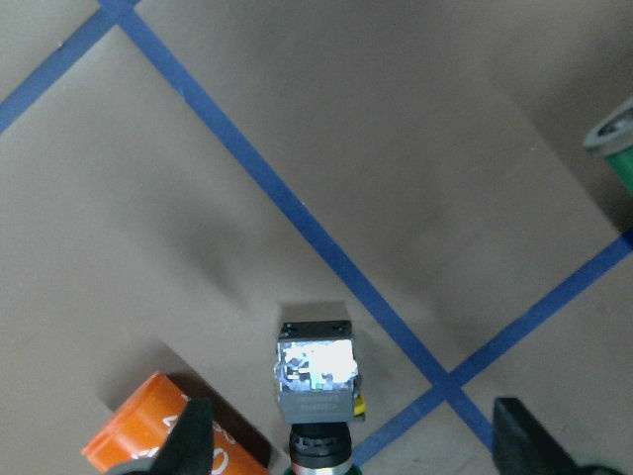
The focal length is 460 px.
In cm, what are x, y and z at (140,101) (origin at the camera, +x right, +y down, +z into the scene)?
(-8.3, -6.3, 21.1)

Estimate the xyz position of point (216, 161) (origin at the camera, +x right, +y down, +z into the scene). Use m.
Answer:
(-0.049, -0.035, 0.215)

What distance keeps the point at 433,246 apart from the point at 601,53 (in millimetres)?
115

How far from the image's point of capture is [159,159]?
215mm

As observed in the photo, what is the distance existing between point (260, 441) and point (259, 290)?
81 millimetres

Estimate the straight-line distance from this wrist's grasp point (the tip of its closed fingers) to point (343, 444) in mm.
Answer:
62

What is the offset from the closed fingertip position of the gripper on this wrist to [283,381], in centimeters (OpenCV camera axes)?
(-2.8, 0.6, 4.3)

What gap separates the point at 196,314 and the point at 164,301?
1.7 centimetres

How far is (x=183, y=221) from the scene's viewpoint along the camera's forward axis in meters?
0.22

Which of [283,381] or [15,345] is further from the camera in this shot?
[15,345]

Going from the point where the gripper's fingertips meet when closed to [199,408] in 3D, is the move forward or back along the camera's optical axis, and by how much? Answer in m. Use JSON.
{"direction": "back", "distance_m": 0.025}

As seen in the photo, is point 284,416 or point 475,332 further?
point 475,332

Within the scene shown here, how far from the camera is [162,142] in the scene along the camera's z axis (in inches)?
8.42

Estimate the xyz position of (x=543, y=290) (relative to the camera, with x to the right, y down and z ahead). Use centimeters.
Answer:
(10.8, 2.6, 22.1)

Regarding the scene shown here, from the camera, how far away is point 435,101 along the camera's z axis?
21.1cm

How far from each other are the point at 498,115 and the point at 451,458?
0.17 m

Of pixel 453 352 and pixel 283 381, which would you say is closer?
pixel 283 381

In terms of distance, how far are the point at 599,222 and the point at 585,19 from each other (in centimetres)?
9.3

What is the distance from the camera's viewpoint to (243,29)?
0.21m

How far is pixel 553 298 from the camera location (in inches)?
8.74

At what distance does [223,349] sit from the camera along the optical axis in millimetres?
229

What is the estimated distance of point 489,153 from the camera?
0.21 m

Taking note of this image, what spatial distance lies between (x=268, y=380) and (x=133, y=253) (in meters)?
0.09

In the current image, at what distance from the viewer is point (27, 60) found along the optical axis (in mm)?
209

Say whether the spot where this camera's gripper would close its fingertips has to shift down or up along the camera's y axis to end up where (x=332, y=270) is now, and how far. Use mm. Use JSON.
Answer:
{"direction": "up", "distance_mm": 42}
